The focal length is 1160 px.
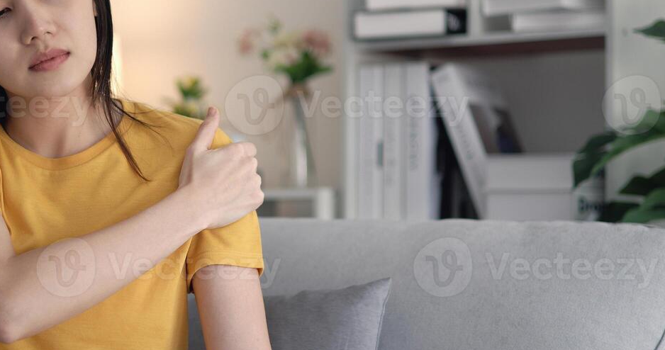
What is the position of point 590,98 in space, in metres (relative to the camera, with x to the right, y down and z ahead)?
(0.63, -0.19, 2.85)

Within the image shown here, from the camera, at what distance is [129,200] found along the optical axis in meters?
1.36

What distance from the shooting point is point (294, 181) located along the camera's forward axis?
3.07 meters

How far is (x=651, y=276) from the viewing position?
153 cm

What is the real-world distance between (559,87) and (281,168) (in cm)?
81

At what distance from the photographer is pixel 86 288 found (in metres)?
1.20

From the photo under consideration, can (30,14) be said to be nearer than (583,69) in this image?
Yes

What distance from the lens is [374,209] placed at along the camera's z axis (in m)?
2.77

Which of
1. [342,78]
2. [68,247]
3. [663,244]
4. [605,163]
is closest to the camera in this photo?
[68,247]

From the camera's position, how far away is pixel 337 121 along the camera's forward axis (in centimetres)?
325

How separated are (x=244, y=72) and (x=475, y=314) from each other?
1.90 m

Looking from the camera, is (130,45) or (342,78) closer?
(342,78)

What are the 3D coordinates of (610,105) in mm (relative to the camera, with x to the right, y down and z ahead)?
(576, -145, 2448)

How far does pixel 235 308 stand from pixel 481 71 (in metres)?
1.70

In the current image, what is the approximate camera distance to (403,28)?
8.76 feet

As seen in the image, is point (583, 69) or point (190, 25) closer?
point (583, 69)

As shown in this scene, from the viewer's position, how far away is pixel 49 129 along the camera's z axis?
4.59ft

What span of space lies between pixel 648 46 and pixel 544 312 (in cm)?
123

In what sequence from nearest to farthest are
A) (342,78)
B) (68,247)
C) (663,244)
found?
(68,247) → (663,244) → (342,78)

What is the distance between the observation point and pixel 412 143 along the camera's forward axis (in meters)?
2.73

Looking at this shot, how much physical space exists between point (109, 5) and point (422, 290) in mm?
597

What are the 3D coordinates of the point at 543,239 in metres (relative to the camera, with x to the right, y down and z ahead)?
(0.29, 0.09, 1.62)

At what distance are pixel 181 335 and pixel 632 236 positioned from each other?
623mm
